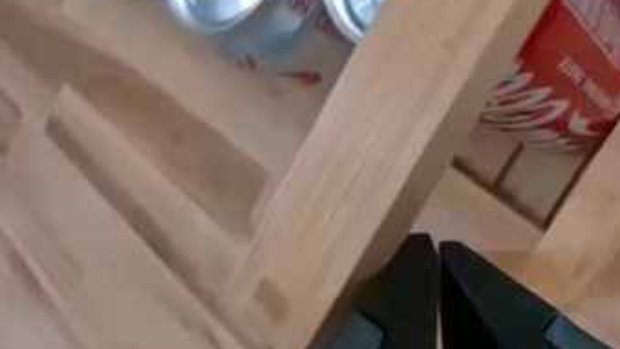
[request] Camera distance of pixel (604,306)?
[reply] The depth at pixel (604,306) is 211mm.
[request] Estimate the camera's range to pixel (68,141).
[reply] In this image, the depth of pixel (68,141) is roughly 466mm.
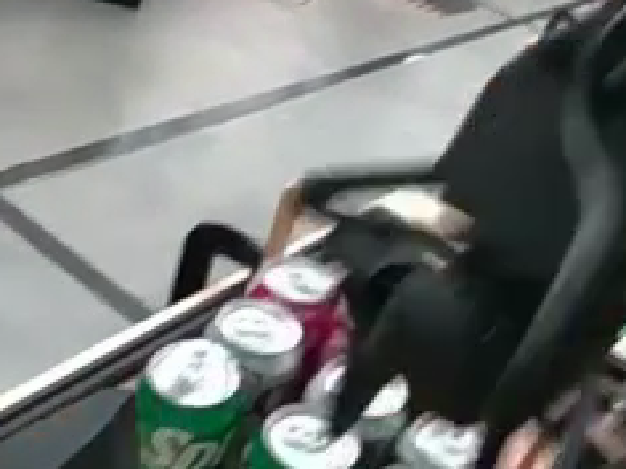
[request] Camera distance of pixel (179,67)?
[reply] The depth at pixel (179,67) is 3310mm.
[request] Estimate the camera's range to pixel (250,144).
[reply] In this image, the depth of pixel (250,144) is roughly 2952mm.
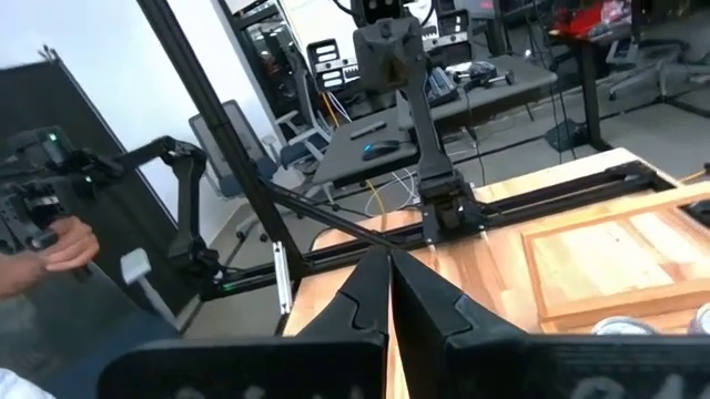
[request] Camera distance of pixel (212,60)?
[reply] The depth at pixel (212,60) is 3231mm.
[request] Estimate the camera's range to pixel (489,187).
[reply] In this image, the depth of pixel (489,187) is roughly 868mm.
